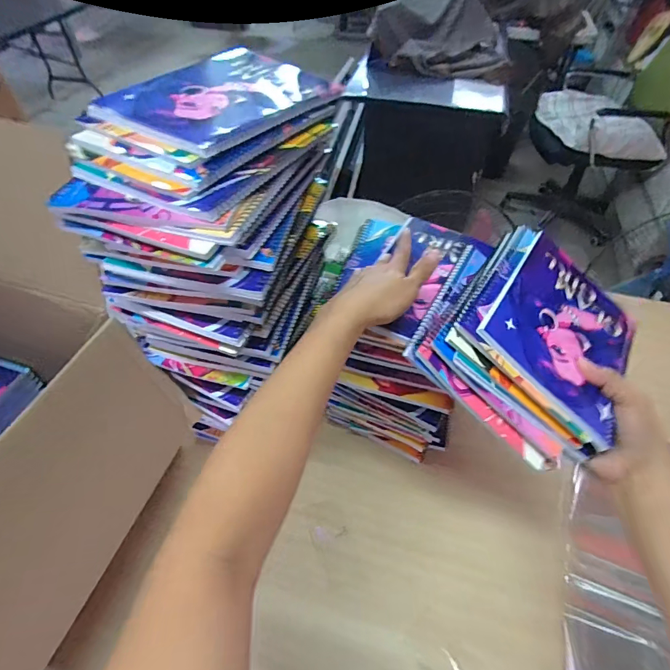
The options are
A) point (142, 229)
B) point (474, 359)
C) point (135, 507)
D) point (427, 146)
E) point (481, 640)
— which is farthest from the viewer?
point (427, 146)

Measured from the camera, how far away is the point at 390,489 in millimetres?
619

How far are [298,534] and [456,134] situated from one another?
2196 mm

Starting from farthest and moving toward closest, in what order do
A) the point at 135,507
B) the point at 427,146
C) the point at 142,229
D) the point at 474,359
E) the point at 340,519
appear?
the point at 427,146
the point at 340,519
the point at 135,507
the point at 474,359
the point at 142,229

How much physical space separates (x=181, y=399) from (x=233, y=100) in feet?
1.091

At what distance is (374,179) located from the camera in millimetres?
2445

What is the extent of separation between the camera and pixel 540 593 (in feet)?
1.732

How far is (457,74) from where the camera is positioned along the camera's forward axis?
2.180 metres

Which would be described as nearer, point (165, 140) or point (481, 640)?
point (165, 140)

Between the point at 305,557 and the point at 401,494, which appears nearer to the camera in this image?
the point at 305,557

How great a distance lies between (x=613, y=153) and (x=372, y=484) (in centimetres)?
257.7

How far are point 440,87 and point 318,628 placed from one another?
236.8 cm

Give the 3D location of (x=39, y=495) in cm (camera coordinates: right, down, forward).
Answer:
(-26.2, 14.2, 37.1)

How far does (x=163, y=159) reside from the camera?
1.090 feet

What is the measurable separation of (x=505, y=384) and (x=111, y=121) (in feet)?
1.342

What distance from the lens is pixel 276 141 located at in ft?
1.229

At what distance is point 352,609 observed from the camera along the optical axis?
1.701 ft

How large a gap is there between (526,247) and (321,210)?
531 millimetres

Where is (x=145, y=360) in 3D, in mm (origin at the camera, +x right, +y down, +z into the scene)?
(-211, 28, 466)

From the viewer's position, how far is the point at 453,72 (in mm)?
2181

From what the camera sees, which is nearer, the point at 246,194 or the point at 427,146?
the point at 246,194

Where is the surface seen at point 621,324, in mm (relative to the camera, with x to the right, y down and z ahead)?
(310, -11, 452)

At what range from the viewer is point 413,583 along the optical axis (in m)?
0.539
